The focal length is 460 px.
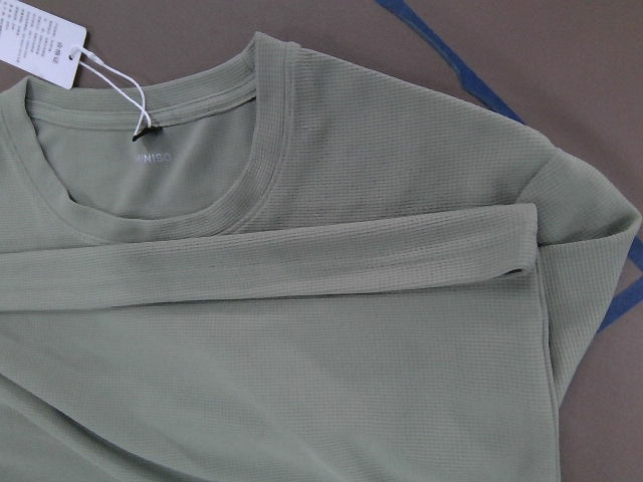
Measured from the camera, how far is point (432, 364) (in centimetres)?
27.4

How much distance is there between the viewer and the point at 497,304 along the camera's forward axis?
0.855 feet

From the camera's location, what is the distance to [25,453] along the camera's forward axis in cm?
34.8

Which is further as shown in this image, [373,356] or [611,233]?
[373,356]

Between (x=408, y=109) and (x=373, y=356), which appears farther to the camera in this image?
(x=373, y=356)

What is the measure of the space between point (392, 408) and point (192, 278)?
0.149 m

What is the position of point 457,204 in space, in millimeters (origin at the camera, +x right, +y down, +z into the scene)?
(75, -19, 257)

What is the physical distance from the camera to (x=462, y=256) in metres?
0.261

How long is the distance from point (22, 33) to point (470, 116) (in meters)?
0.287

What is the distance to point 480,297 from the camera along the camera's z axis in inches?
10.32

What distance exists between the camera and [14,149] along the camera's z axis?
31.5 cm

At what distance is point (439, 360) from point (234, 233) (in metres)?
0.145

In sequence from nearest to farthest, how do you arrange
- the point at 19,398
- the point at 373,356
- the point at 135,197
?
1. the point at 373,356
2. the point at 135,197
3. the point at 19,398

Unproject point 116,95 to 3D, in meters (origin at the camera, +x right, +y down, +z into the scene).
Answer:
(-0.130, -0.091, 0.293)

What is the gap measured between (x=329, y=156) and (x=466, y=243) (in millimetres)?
92

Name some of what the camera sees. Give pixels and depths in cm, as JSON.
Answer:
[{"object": "ribbed collar", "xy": [264, 150], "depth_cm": 27.7}]

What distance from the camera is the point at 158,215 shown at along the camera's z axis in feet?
0.980

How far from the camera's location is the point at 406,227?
265mm
